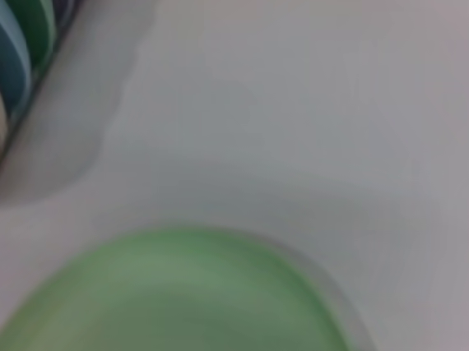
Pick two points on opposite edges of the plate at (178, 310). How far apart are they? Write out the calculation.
Physical size ≈ 20.0 cm
Edge pixels: (20, 311), (328, 311)
Apparent size = 328 - 20 = 308 px
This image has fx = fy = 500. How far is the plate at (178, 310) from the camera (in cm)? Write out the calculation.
Distance from the camera = focal length * physical size / apparent size = 500 * 20.0 / 308 = 32.5 cm
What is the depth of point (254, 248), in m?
0.319
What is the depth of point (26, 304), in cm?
32.9
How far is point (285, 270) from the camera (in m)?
0.311
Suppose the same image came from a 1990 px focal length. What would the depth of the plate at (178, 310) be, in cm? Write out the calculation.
Distance from the camera = focal length * physical size / apparent size = 1990 * 20.0 / 308 = 129.2 cm
